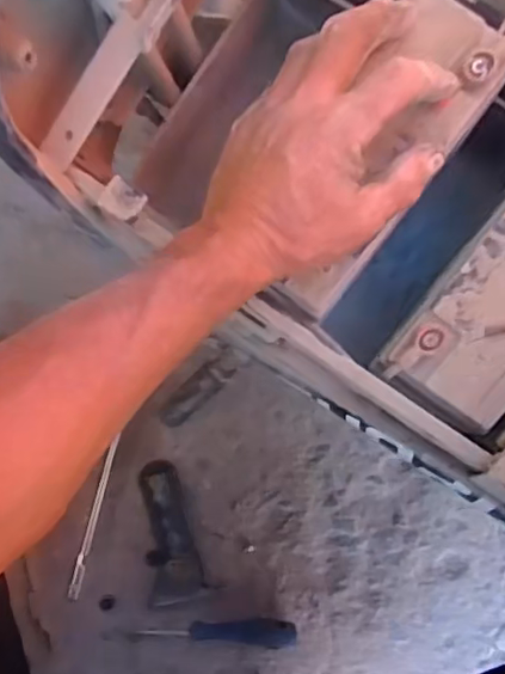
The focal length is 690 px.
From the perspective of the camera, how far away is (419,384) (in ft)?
1.373

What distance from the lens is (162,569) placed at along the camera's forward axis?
65.0cm

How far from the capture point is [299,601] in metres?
0.669

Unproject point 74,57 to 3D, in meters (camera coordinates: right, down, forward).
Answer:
(-0.118, -0.179, 0.474)

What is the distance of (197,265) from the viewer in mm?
367

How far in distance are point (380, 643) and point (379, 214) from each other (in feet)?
1.479

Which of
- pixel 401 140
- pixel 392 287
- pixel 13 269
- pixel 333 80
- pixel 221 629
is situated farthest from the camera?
pixel 13 269

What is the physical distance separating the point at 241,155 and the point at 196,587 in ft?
1.407

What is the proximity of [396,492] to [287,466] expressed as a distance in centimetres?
11.1

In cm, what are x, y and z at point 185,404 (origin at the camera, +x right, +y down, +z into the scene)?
(-6.6, 6.8, 66.9)

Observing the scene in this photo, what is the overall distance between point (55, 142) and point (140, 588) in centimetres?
43.5

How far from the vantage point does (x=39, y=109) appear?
472mm

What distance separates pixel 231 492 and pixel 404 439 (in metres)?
0.276

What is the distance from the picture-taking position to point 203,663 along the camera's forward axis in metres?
0.652

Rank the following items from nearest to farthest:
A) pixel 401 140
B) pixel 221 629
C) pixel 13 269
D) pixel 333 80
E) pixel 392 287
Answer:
1. pixel 333 80
2. pixel 401 140
3. pixel 392 287
4. pixel 221 629
5. pixel 13 269

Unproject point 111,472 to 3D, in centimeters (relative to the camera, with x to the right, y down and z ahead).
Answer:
(-14.3, 13.9, 67.8)

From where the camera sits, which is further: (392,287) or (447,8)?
(392,287)

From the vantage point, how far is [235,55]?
567mm

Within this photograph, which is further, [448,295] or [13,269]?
[13,269]

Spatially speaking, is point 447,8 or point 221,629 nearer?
point 447,8

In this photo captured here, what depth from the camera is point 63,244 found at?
2.431 feet

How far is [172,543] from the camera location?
64.7 cm

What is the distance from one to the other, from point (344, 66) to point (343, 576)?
0.471m
